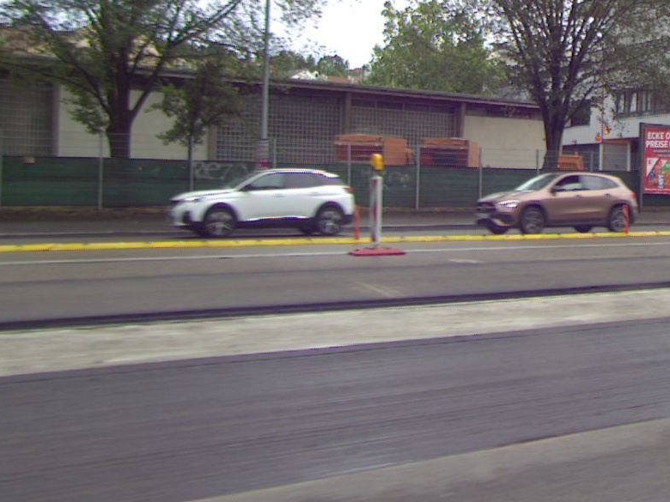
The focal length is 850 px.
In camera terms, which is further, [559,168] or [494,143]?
[494,143]

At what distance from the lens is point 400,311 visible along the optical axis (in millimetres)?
8959

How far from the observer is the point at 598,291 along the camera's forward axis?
10.3 meters

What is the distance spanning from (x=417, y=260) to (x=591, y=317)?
3.74 m

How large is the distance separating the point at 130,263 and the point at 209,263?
99 cm

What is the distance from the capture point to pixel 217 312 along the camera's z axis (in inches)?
350

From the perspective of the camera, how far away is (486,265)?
1172 centimetres

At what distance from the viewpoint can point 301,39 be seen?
27.5 meters

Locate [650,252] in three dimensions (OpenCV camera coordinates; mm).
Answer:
(5112, 65, 13158)

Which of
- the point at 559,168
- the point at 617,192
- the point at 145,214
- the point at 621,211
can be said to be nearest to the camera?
the point at 621,211

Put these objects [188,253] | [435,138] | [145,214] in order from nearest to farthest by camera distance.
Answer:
[188,253], [145,214], [435,138]

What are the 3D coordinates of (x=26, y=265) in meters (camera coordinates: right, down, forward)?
(-3.90, 0.14, 11.86)

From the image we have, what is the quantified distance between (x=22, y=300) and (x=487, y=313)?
4644 millimetres

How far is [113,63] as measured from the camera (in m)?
26.0

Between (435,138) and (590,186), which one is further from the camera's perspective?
(435,138)

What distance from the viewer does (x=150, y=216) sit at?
24.2 meters

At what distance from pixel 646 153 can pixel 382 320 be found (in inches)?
1059

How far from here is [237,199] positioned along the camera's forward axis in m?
20.5

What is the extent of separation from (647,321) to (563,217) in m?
12.9

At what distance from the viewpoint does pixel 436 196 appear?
29.5 meters

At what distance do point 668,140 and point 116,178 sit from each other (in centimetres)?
2104

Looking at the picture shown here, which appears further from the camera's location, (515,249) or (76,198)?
(76,198)

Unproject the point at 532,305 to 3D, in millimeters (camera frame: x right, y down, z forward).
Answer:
(2193, 591, 9272)
